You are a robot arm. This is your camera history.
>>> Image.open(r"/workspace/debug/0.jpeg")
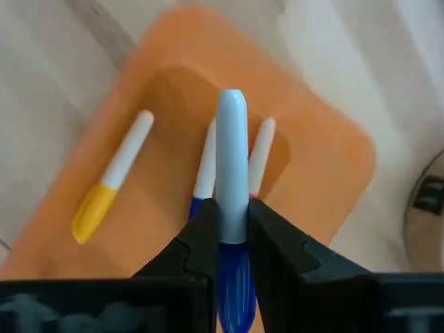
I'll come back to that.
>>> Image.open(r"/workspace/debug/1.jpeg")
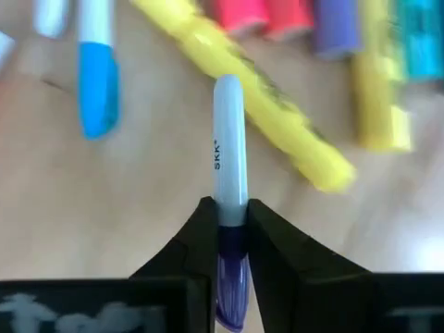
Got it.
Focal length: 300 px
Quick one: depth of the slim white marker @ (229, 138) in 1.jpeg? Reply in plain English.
About 9.9 cm.

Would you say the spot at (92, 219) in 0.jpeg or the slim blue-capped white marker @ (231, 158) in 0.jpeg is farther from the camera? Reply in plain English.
My answer is the spot at (92, 219) in 0.jpeg.

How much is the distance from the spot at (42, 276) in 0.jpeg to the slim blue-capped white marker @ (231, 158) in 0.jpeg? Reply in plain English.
About 16.2 cm apart.

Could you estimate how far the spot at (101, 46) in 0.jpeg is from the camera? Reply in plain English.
I'd estimate 17.6 cm.

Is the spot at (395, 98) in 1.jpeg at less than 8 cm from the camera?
No

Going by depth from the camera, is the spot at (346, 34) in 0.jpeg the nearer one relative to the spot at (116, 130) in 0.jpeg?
No

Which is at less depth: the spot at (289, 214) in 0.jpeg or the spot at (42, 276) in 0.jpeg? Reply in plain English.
That would be the spot at (42, 276) in 0.jpeg.

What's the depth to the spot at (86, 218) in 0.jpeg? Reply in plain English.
Depth: 17.8 cm.

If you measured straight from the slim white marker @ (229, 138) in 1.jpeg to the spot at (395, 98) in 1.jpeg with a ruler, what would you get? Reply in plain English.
roughly 8.5 cm

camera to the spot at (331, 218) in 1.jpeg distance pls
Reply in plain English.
It's about 15.4 cm away.

